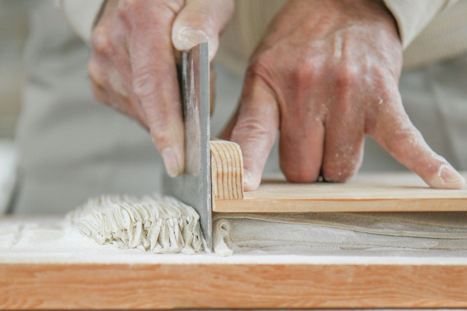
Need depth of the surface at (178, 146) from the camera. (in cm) That's 40.0 cm.
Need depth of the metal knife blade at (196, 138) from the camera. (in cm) That's 35.1 cm.
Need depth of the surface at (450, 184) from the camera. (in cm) That's 36.9 cm.
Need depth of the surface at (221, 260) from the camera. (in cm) That's 31.8 cm.
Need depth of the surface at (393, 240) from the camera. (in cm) That's 34.7 cm.
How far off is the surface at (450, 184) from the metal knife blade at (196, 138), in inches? Close to 6.4 in.
